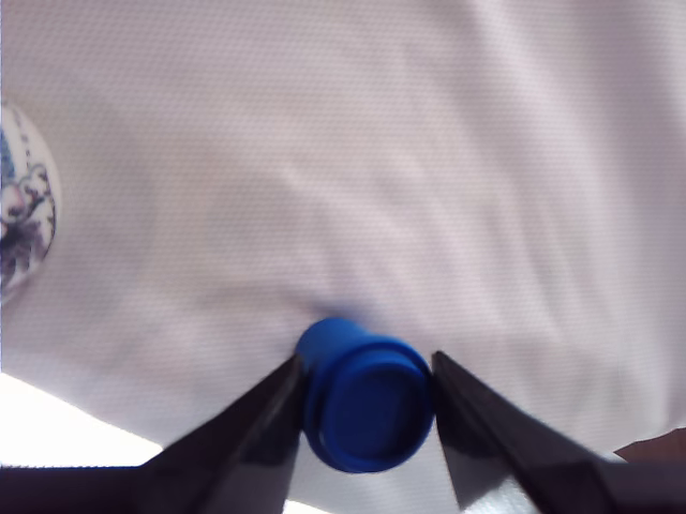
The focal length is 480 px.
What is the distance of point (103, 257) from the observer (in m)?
0.143

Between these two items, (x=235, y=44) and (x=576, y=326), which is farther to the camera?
(x=576, y=326)

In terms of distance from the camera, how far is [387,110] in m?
0.158

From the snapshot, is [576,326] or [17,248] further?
[576,326]

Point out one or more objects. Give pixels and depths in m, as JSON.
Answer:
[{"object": "blue coffee cup", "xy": [19, 209], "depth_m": 0.107}, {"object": "white cloth", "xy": [429, 162], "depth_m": 0.164}, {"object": "blue coffee capsule", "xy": [364, 412], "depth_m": 0.121}]

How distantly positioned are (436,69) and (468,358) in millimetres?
102

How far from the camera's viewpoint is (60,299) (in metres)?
0.142

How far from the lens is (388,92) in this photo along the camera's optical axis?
0.158 metres

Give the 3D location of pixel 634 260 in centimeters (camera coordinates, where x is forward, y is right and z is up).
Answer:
(19.0, 11.2, -0.2)

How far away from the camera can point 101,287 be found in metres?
0.144

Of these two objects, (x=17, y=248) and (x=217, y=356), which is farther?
(x=217, y=356)

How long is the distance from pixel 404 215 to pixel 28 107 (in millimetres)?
115

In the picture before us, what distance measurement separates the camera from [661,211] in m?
0.191

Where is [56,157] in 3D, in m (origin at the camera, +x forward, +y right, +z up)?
(0.137, -0.081, 0.027)

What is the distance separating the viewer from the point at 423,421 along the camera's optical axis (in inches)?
4.84

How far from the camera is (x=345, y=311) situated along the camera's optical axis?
0.164 metres

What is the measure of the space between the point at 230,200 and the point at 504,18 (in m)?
0.109

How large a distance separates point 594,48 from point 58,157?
17.8 centimetres
